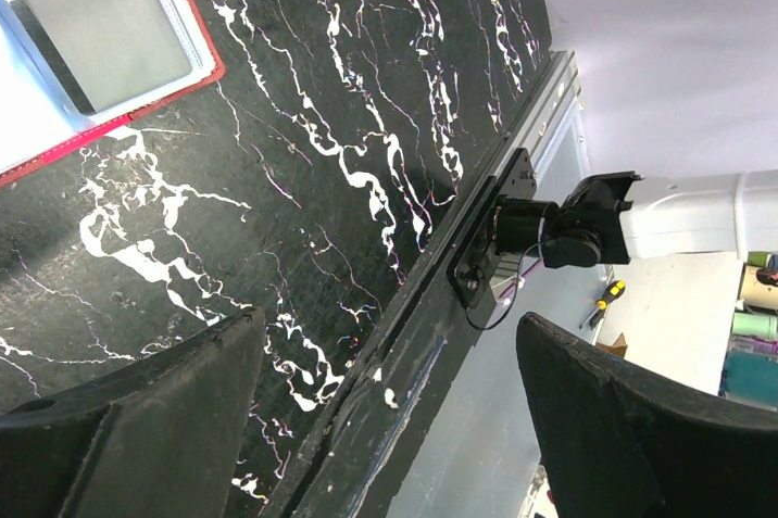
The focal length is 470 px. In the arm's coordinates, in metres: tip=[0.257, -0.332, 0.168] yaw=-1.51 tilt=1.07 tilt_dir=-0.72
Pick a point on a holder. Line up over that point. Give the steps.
Holder: at (74, 100)
Where the gripper would land: (155, 258)
Error right in the picture: about -0.033 m
Error up in the picture: about 0.074 m
Picture right, in the arm's axes = (cos(yaw), sin(yaw)) = (cos(-1.51), sin(-1.51)) = (0.061, -0.998)
Picture up, in the arm's axes = (-sin(yaw), cos(yaw)) = (0.998, 0.061)
Move = error right * picture right + error up * picture up = -0.033 * (0.061, -0.998) + 0.074 * (0.998, 0.061) = (0.072, 0.037) m
New position = tip + move = (0.257, -0.332) + (0.072, 0.037) = (0.329, -0.295) m
Length of the move = sqrt(0.072^2 + 0.037^2) = 0.081 m
Lined up before moving (within 0.02 m)? 0.081 >= 0.02, so no
